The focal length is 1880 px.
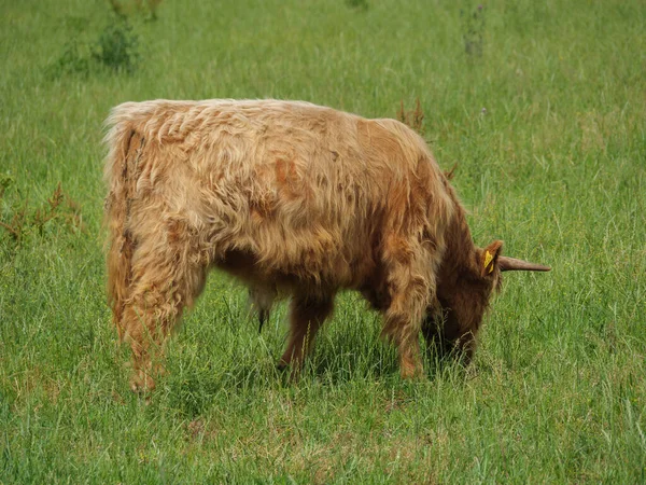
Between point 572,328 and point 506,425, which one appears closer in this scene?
point 506,425

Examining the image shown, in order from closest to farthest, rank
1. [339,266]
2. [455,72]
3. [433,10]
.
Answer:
1. [339,266]
2. [455,72]
3. [433,10]

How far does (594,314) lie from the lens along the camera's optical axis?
11.9 metres

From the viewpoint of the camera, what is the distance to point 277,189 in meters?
9.77

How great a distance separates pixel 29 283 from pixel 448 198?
297cm

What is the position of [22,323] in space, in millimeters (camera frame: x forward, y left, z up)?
(11437, 1829, -494)

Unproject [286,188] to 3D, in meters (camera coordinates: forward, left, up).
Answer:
(9.84, 0.19, 0.28)

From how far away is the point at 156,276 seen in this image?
30.9 feet

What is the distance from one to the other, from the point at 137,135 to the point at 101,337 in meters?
1.69

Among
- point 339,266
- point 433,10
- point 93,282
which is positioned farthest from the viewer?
point 433,10

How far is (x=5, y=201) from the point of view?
50.9 feet

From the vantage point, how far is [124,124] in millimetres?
9945

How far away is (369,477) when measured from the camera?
8.23 metres

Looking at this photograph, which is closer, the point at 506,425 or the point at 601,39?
the point at 506,425

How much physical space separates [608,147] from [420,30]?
939 centimetres

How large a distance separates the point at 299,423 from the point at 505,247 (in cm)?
527

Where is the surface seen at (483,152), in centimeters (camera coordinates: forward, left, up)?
(1753, -150, 84)

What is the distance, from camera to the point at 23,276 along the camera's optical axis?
1270 centimetres

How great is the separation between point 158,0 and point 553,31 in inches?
279

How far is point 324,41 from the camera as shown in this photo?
25406 millimetres

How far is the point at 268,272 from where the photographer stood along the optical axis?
10.1m

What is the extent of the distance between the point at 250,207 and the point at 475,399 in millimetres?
1526
